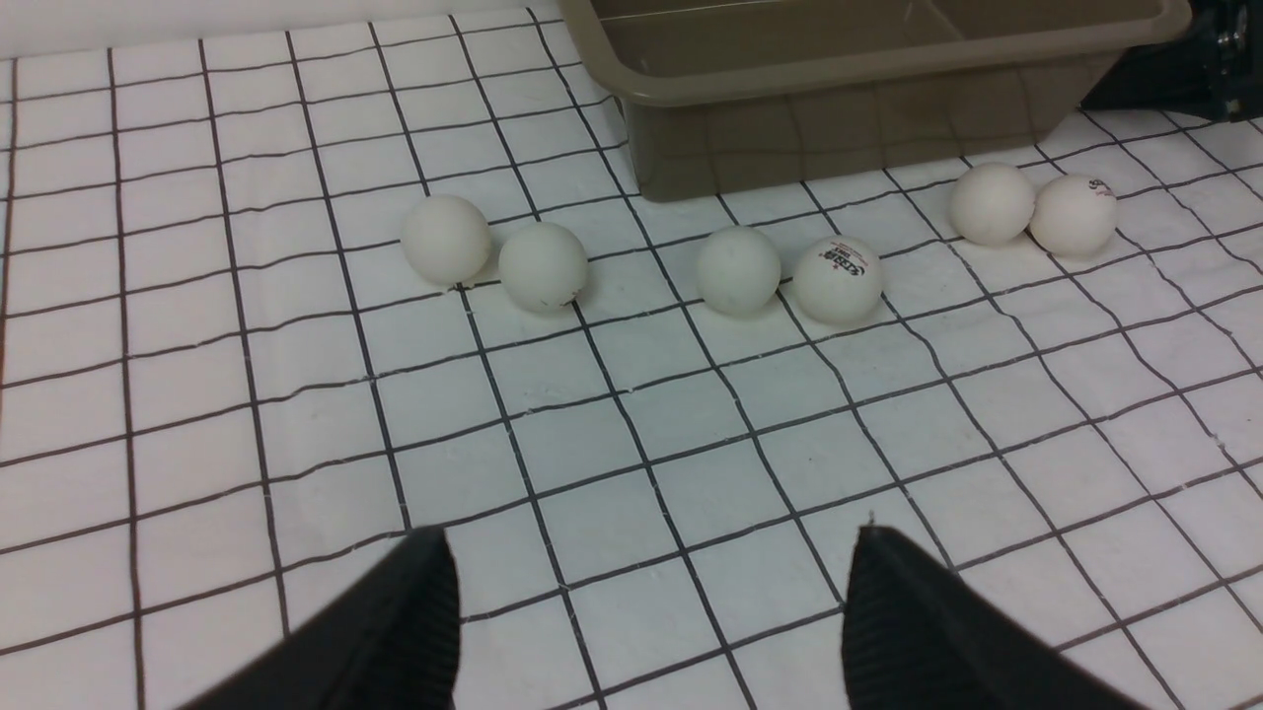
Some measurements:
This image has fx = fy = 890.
What is the distance between the camera and the plain ball at (993, 193)?
17.6 inches.
How wide is the plain ball at (993, 193), for grasping purposes?
1.6 inches.
